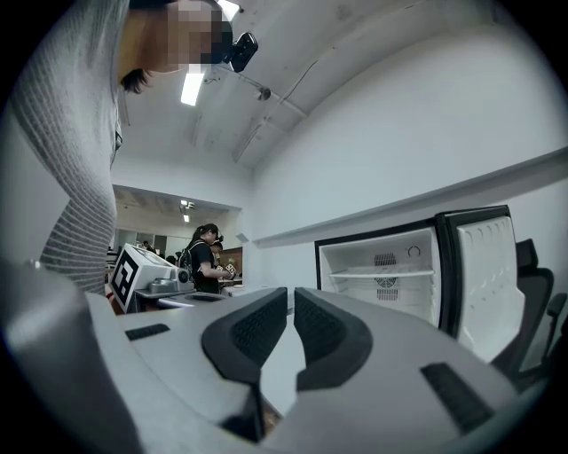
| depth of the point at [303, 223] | 1.6 m |
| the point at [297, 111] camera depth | 1.8 m |
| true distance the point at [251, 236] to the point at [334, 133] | 2.5 m |
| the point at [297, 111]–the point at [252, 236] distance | 2.5 m |
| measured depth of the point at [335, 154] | 1.3 m |
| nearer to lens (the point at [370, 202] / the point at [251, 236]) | the point at [370, 202] |
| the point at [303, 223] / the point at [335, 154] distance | 0.9 m |
